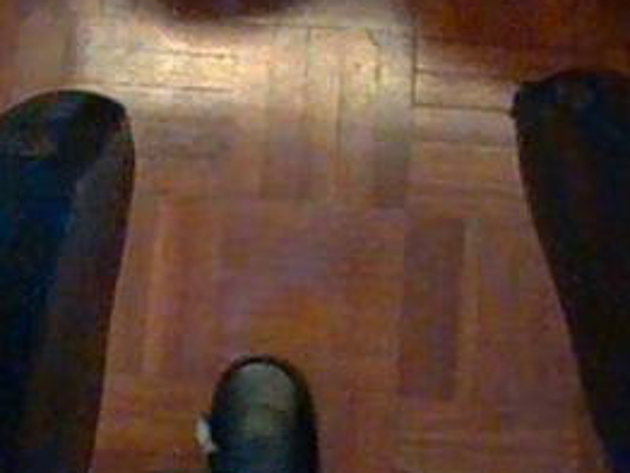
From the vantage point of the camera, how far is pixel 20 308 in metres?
0.065

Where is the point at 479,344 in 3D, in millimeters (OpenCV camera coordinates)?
(110, 72, 659)

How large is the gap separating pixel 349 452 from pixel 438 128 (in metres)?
0.226

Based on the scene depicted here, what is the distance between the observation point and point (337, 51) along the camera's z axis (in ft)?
2.169

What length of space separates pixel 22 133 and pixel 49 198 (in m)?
0.012

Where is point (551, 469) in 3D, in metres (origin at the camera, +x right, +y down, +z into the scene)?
(0.156, 0.153, 0.659)

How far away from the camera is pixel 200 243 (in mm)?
670

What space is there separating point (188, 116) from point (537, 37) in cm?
24.5

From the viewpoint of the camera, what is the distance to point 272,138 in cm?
66.5

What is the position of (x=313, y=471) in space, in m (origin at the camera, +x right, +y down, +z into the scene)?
(-0.001, 0.152, 0.652)

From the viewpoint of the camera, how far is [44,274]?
68mm

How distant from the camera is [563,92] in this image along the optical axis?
0.094 meters

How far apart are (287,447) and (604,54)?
334 mm

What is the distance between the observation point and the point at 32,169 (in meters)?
0.076

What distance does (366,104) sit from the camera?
66.1 cm

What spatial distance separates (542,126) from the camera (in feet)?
0.324
